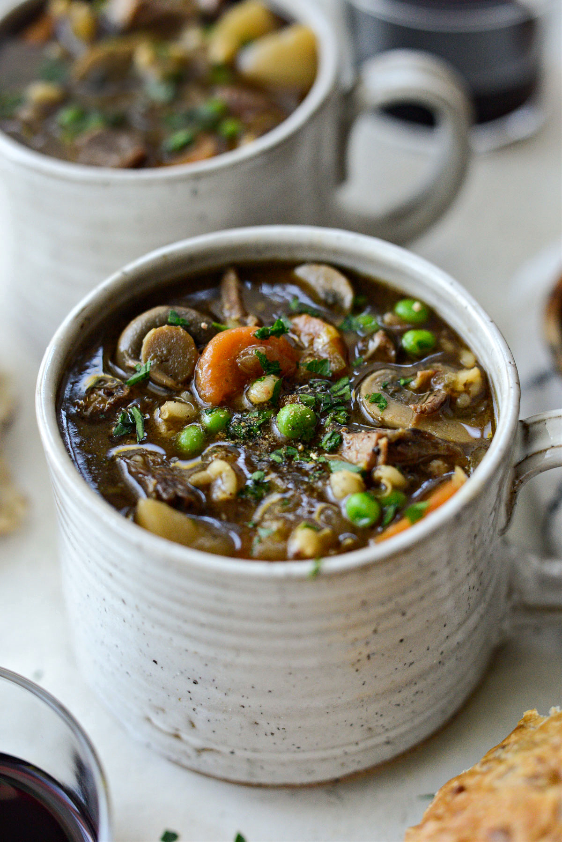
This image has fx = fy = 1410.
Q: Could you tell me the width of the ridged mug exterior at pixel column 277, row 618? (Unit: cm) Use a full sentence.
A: Edge to edge, the ridged mug exterior at pixel column 277, row 618 spans 11.6 cm.
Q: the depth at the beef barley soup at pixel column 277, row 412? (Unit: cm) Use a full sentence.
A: The camera is separated from the beef barley soup at pixel column 277, row 412 by 31.3 cm.
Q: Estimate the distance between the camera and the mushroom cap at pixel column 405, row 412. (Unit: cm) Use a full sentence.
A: In camera coordinates, the mushroom cap at pixel column 405, row 412 has a depth of 31.2 cm.
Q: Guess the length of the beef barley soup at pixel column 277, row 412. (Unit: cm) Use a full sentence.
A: At full length, the beef barley soup at pixel column 277, row 412 measures close to 9.6 cm.
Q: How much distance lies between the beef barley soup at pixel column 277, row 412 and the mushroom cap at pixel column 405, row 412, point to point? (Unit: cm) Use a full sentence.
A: The distance from the beef barley soup at pixel column 277, row 412 to the mushroom cap at pixel column 405, row 412 is 2.8 cm.
